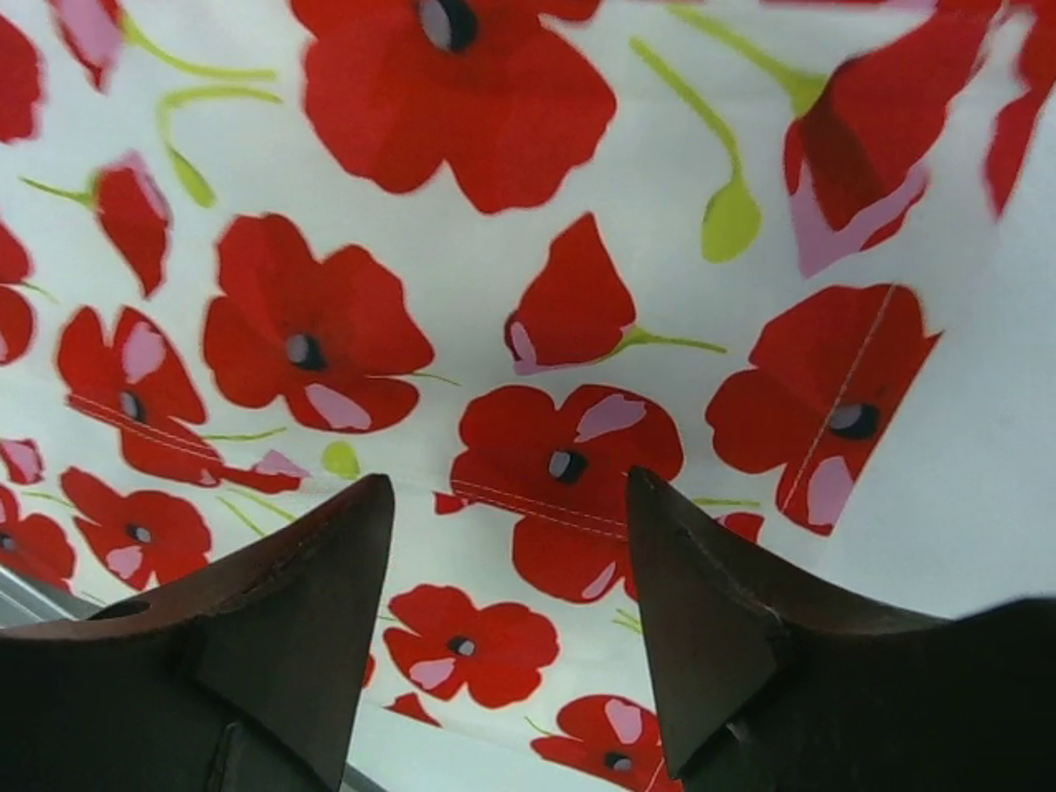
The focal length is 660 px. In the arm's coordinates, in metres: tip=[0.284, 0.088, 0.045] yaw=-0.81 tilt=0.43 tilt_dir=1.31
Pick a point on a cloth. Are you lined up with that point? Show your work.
Cloth: at (492, 254)
Going straight down, the gripper lands at: (524, 450)
Offset right in the image ≈ -0.005 m
Offset up in the image ≈ 0.050 m
Image right, in the arm's axes = (cos(yaw), sin(yaw)) = (cos(-0.81), sin(-0.81)) = (0.689, -0.724)
Image up, in the arm's axes = (-sin(yaw), cos(yaw)) = (0.724, 0.689)
Move = offset right · image right + offset up · image up = -0.005 · (0.689, -0.724) + 0.050 · (0.724, 0.689) = (0.033, 0.038) m
Goal = tip + move = (0.284, 0.088) + (0.033, 0.038) = (0.317, 0.126) m
Length of the move = √(0.033² + 0.038²) = 0.050 m
Lined up (within 0.02 m)? 0.050 ≥ 0.02, so no
